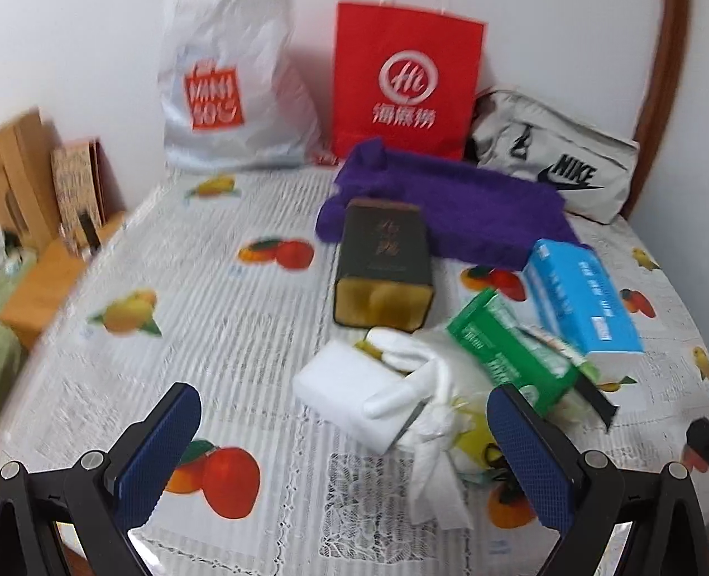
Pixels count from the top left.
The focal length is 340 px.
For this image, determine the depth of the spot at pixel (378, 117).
approximately 494 mm
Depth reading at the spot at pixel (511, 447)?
approximately 90 mm
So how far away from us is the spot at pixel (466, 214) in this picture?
approximately 456 mm
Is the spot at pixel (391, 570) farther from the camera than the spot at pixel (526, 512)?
no
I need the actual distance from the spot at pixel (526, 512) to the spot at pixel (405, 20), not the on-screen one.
approximately 585 mm
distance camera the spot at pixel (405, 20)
approximately 381 mm
